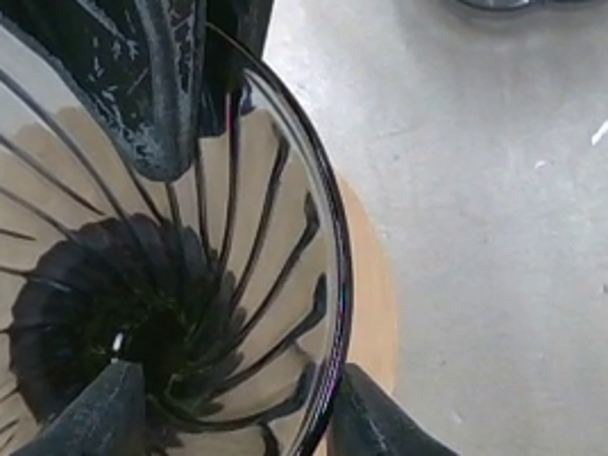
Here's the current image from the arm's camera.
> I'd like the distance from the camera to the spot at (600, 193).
30.0 cm
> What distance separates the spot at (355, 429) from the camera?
11.4 cm
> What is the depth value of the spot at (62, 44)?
14.6 cm
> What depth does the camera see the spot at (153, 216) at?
20.0 cm
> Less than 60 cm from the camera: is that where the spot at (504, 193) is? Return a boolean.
true
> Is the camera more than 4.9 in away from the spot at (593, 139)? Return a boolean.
true
